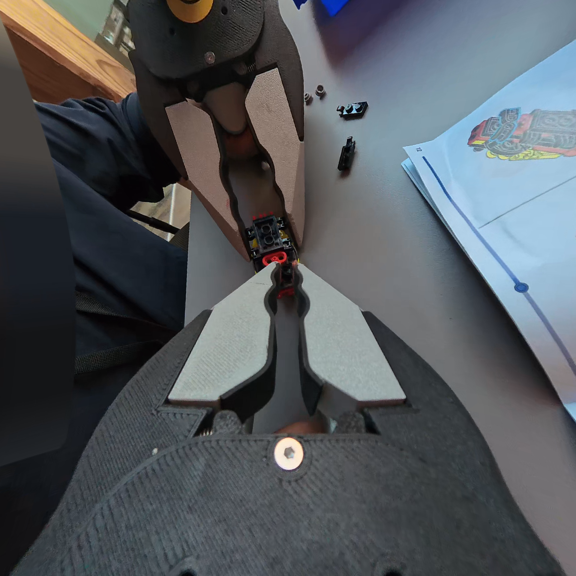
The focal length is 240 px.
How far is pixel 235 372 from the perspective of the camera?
0.233ft

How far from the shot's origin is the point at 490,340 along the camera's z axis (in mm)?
96

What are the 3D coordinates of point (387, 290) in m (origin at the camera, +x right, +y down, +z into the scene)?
(0.052, 0.001, 0.127)

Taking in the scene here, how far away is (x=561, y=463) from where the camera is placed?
0.078 metres

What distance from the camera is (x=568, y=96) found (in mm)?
91

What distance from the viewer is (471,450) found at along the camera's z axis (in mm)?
54

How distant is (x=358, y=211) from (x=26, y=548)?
30.2 cm

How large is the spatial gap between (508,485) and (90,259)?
320 mm

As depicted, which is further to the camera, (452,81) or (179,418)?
(452,81)

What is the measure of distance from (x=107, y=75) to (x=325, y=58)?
86.8 centimetres

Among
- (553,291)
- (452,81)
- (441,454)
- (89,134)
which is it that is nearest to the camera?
(441,454)

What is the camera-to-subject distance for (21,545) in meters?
0.154

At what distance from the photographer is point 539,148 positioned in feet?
0.298

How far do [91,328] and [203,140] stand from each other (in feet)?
0.627

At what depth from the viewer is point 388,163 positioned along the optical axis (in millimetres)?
146

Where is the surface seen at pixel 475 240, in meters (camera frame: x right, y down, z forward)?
(0.072, -0.018, 0.093)

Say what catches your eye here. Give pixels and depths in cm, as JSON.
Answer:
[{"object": "open instruction booklet", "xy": [498, 212], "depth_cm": 9.2}, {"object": "model", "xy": [268, 235], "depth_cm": 16.0}, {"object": "black plate", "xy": [353, 109], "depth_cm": 17.0}]
